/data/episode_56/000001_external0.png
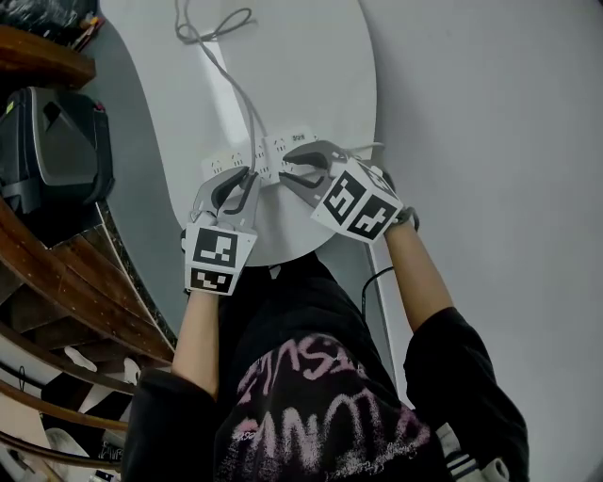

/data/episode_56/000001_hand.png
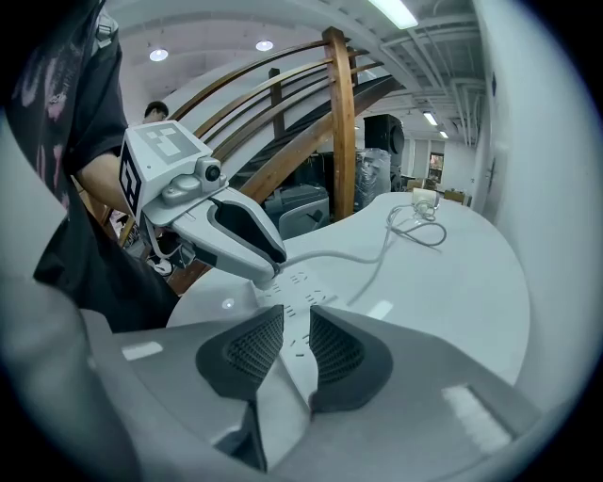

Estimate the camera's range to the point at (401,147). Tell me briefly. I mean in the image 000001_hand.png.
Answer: I'd estimate 187.4 centimetres.
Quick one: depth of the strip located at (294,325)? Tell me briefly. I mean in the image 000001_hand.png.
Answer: It's about 13.7 centimetres away.
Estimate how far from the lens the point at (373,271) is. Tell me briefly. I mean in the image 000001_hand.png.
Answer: Somewhere near 23.1 centimetres.
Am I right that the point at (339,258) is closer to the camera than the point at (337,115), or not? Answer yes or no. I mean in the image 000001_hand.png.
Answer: yes
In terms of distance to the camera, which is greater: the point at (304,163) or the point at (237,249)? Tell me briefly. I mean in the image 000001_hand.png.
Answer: My answer is the point at (304,163).
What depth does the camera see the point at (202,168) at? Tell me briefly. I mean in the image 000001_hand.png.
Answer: About 11.6 centimetres.
